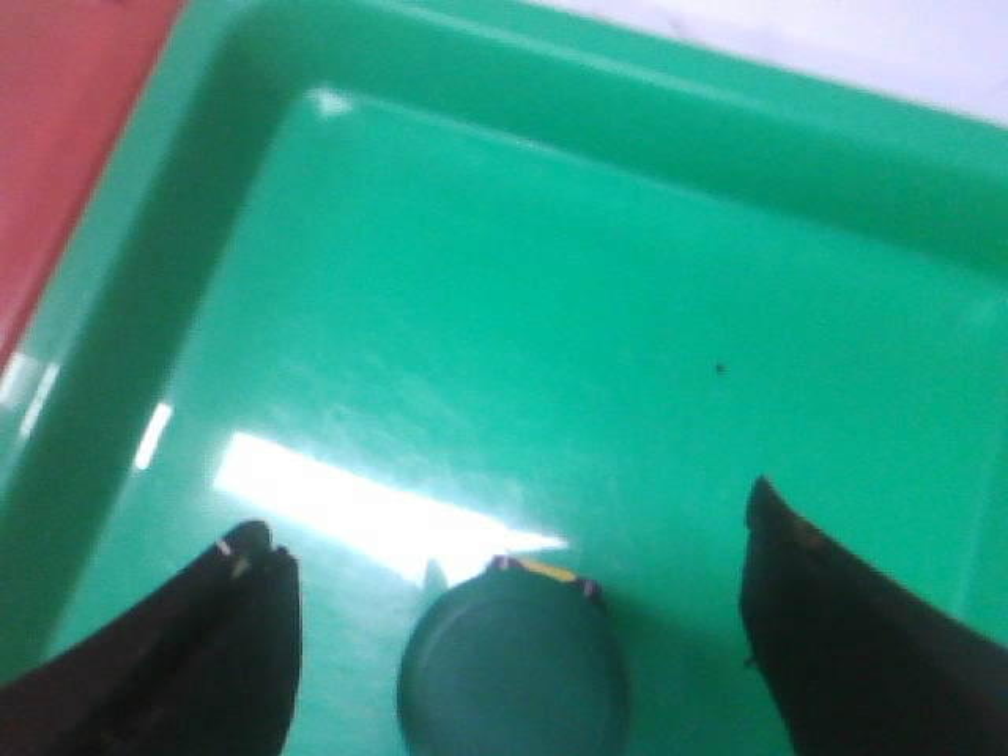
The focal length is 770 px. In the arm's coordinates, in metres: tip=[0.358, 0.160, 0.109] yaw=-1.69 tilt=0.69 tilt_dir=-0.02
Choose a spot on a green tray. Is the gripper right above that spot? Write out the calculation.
Green tray: pixel (435, 284)
Going straight down, the gripper lands at: (525, 577)
Gap right in the picture: about -0.029 m
Gap up in the picture: about 0.087 m
Picture right, in the arm's axes = (cos(yaw), sin(yaw)) = (cos(-1.69), sin(-1.69)) = (-0.119, -0.993)
Picture up, in the arm's axes = (-sin(yaw), cos(yaw)) = (0.993, -0.119)
Move = gap right * picture right + gap up * picture up = -0.029 * (-0.119, -0.993) + 0.087 * (0.993, -0.119) = (0.090, 0.018) m
Goal = tip + move = (0.358, 0.160) + (0.090, 0.018) = (0.448, 0.178) m
Length of the move = sqrt(0.090^2 + 0.018^2) = 0.092 m
Lined up (within 0.02 m)? 0.092 >= 0.02, so no
